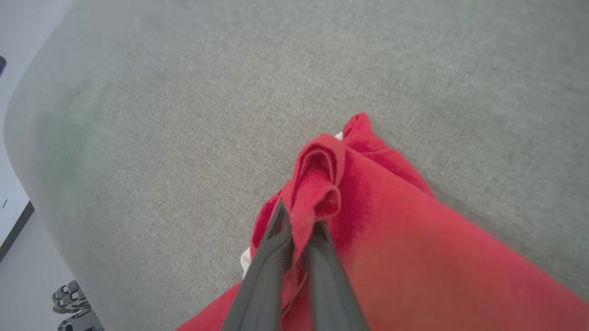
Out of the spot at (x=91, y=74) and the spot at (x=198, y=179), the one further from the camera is the spot at (x=91, y=74).
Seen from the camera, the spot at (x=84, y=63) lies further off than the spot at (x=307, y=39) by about 9cm.
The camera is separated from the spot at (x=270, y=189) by 16cm.
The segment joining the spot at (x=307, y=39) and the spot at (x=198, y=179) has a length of 15cm.
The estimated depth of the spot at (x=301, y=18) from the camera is 19cm.
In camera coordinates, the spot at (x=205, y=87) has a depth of 20cm.
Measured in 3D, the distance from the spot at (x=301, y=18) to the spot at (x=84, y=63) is 29cm.
